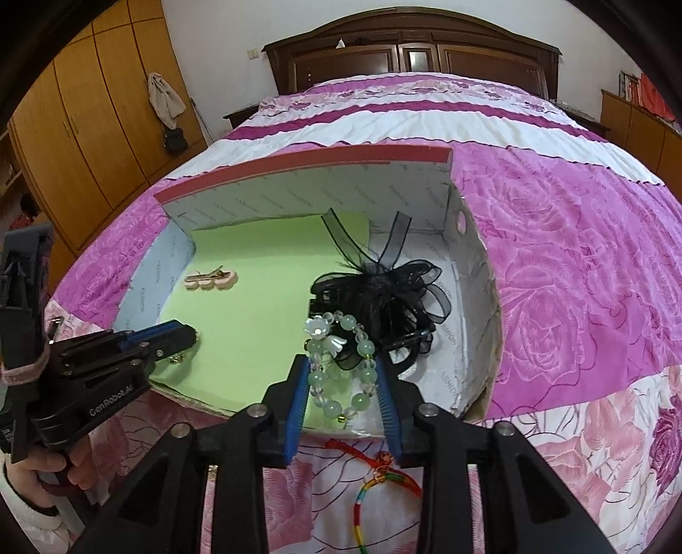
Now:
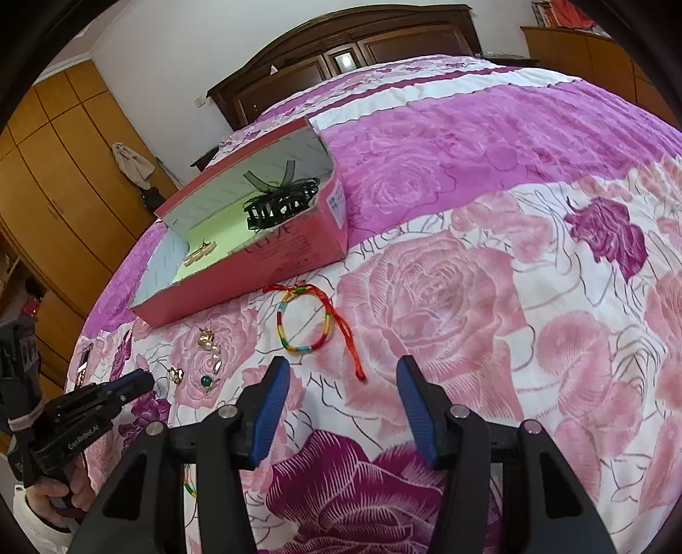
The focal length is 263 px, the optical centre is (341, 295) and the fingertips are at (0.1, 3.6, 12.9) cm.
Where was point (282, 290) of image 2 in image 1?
[359, 459]
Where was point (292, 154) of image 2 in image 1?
[396, 191]
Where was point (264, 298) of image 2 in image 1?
[329, 457]
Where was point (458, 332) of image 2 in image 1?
out of view
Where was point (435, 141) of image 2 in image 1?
[573, 253]
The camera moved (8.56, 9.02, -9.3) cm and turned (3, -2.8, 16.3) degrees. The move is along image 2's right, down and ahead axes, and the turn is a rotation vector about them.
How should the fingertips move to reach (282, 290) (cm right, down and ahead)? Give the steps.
In image 1: (359, 459)
Lens distortion: too large to triangulate
Depth: about 20.4 cm
Right of the camera = (x - centre x) * depth / focal length = (282 - 341) * 20.4 / 263 = -4.6 cm
Down from the camera = (y - centre y) * depth / focal length = (290 - 295) * 20.4 / 263 = -0.4 cm
From the fingertips = (right, down, depth) - fingertips = (-4.6, -0.4, 20.4) - (0.1, 3.6, 12.9) = (-4.7, -4.0, 7.5) cm
Between the fingers? no
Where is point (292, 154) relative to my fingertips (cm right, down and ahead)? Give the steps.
In image 1: (396, 191)
Lens distortion: too large to triangulate
Depth: about 27.4 cm
Right of the camera: about -5.9 cm
Down from the camera: about -16.7 cm
From the fingertips = (right, down, depth) - fingertips = (-5.9, -16.7, 27.4) - (0.1, 3.6, 12.9) = (-6.0, -20.3, 14.5) cm
Between the fingers? no
